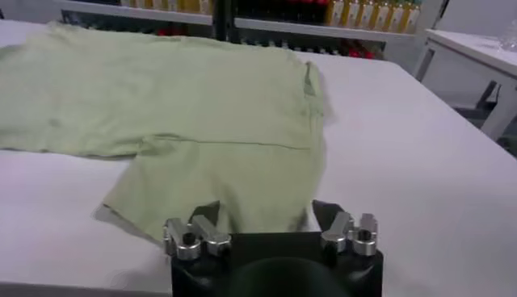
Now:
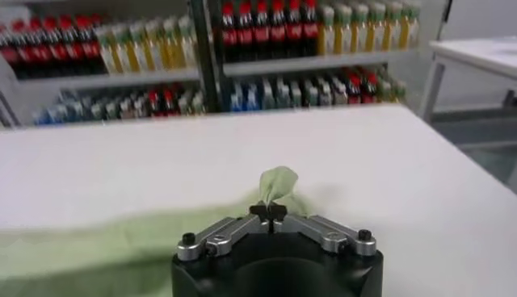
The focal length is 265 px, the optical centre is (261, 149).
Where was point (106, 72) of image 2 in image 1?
[118, 1]
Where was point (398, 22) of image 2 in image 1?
[402, 6]
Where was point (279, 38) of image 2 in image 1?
[292, 0]
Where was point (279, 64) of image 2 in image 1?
[288, 25]
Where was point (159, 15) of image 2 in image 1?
out of view
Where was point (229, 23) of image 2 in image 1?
out of view
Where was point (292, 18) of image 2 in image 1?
out of view
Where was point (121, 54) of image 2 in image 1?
out of view
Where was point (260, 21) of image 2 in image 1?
out of view
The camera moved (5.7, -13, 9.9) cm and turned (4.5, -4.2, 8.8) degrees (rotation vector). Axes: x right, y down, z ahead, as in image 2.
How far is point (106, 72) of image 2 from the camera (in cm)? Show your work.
Same point in image 1: (118, 1)
Lens distortion: small
With the camera's turn undone = (118, 1) rotated by (-4.5, 4.2, -8.8) degrees = (129, 52)
Parallax in x = 129 - 106 = 23 px
Pixels from centre = 129 - 261 = -132 px
Depth = (focal length · move right - pixels from centre · move ahead) / parallax = (265 · 5.7 - (-132) · 9.9) / 23 = (1510.5 - (-1306.8)) / 23 = 2817.3 / 23 = 122.5 cm
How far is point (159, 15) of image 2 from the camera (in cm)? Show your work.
Same point in image 1: out of view, so can't triangulate
Estimated depth ≈ 135.9 cm
